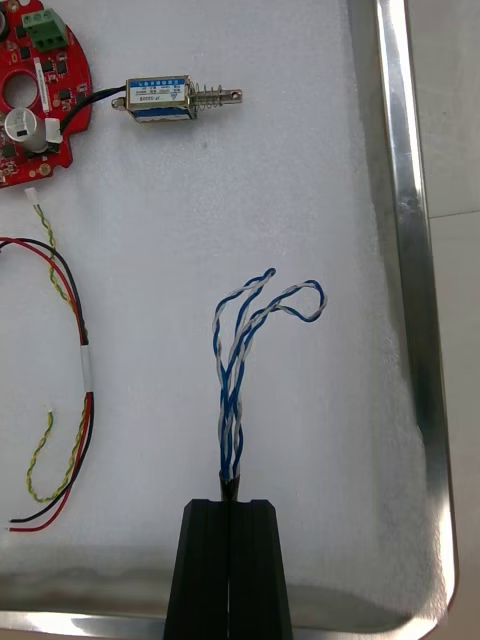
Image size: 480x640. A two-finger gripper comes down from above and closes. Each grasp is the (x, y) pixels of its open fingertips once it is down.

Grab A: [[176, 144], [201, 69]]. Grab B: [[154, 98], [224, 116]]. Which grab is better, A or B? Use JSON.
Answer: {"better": "A", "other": "finger_hits_object"}

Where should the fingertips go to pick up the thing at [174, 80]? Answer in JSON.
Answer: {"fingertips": [[186, 64], [187, 141]]}

